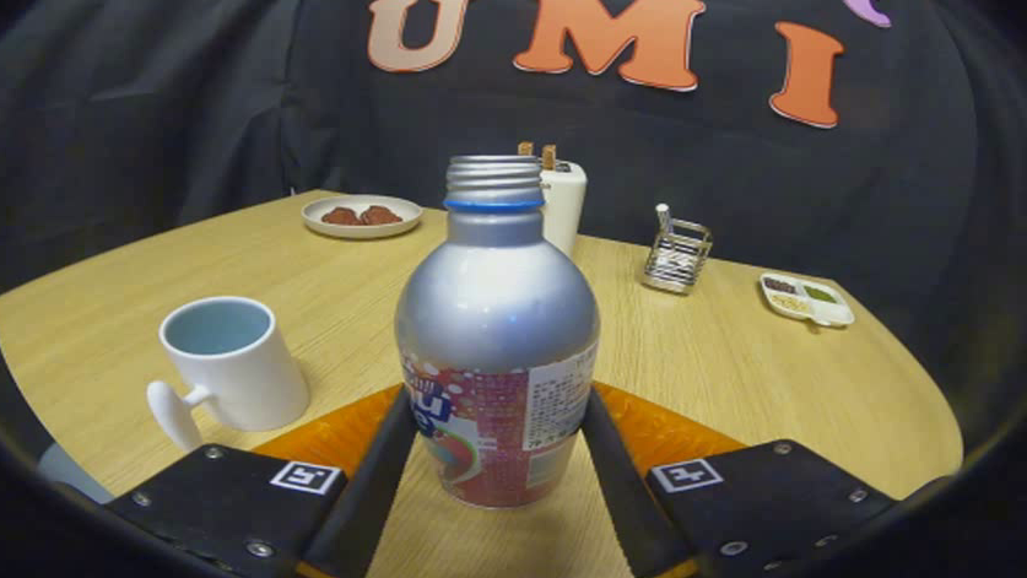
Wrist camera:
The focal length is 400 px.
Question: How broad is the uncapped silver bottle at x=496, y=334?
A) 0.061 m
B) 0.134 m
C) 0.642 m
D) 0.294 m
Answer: A) 0.061 m

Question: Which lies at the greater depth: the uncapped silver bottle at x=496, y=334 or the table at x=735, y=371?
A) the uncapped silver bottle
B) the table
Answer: B) the table

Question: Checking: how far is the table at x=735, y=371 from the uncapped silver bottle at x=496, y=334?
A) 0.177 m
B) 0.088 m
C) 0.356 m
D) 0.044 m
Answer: C) 0.356 m

